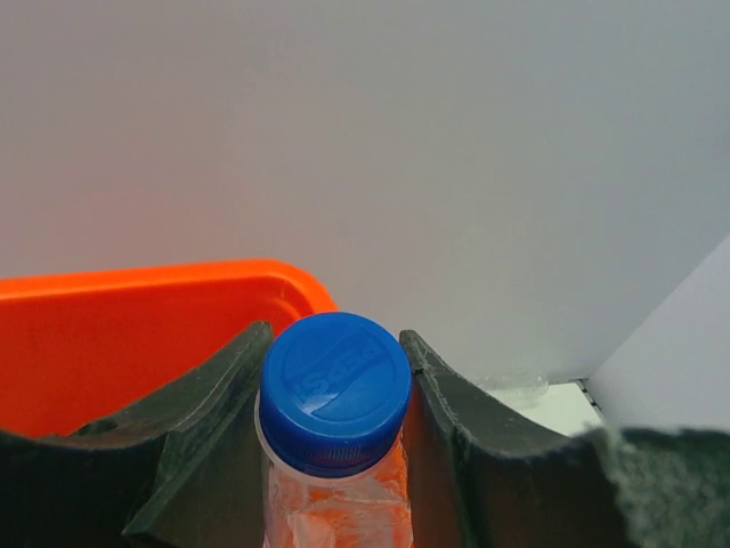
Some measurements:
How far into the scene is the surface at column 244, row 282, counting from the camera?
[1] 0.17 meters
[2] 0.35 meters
[2] 0.35 meters
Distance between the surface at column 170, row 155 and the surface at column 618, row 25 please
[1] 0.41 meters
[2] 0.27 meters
[1] 0.41 meters
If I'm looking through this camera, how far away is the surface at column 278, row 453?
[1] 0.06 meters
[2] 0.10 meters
[2] 0.10 meters
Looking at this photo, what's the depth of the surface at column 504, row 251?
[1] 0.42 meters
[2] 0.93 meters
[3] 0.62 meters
[3] 0.62 meters
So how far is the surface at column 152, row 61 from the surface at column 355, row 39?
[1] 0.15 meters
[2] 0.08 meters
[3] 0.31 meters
[1] 0.15 meters
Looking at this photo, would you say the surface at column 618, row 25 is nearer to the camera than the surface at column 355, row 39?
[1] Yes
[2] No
[2] No
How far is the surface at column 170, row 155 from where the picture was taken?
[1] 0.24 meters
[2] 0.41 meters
[2] 0.41 meters
